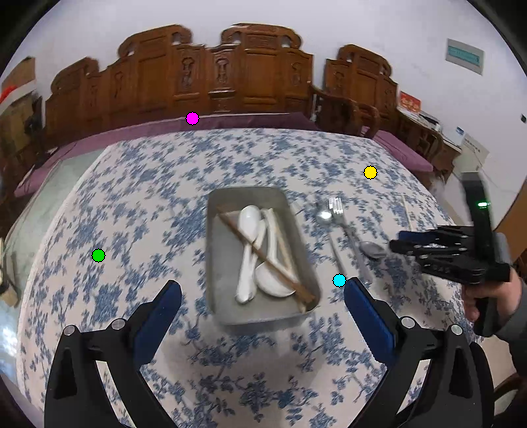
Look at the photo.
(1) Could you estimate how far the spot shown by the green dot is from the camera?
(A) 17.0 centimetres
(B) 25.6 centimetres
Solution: (B)
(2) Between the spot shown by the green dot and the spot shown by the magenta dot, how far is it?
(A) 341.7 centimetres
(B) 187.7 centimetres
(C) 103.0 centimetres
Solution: (C)
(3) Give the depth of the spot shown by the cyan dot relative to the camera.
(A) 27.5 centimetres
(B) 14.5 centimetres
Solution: (A)
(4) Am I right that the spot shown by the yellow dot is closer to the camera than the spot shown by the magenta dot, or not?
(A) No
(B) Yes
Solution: (B)
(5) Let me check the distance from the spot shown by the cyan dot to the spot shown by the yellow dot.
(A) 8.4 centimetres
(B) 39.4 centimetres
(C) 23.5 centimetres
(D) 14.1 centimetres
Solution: (B)
